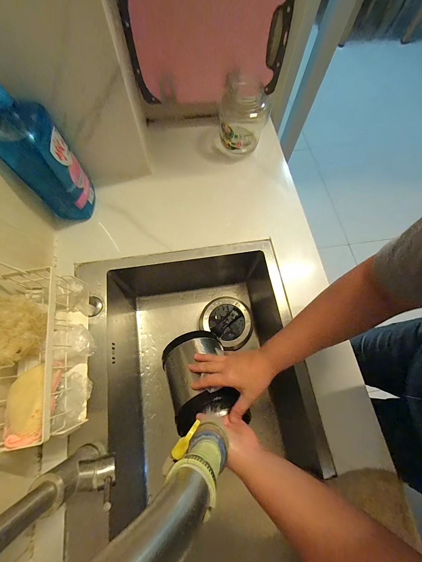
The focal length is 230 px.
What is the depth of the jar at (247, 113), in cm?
58.2
